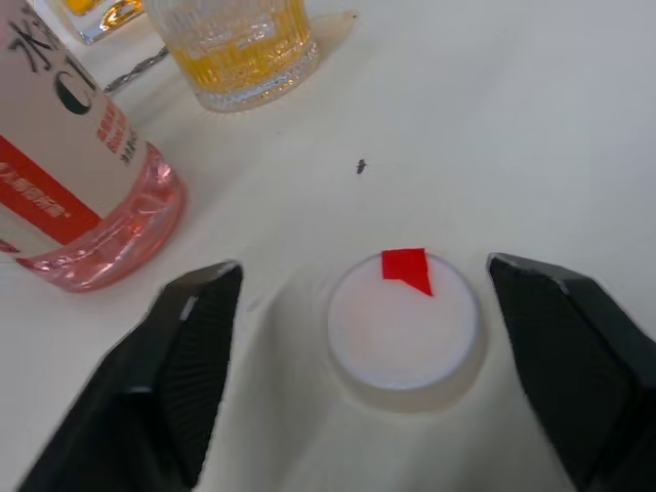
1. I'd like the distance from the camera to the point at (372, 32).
21.1 centimeters
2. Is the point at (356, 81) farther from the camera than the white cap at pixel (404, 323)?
Yes
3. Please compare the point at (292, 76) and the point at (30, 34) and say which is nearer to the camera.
The point at (30, 34)
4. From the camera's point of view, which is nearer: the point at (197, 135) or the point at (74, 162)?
The point at (74, 162)
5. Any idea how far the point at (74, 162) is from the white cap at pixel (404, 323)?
10.3 centimeters
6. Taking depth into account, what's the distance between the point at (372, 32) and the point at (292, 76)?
5.6 centimeters
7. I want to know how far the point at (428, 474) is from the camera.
8.2 centimeters
